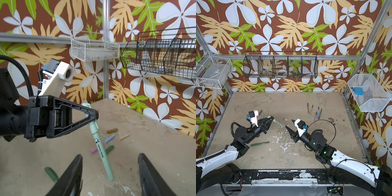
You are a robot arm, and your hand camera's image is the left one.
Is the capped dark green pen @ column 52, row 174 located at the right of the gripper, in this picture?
Nope
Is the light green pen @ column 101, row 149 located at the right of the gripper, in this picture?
Nope
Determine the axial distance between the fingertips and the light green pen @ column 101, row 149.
Roughly 0.077 m
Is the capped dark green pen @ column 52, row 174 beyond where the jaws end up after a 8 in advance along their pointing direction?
Nope
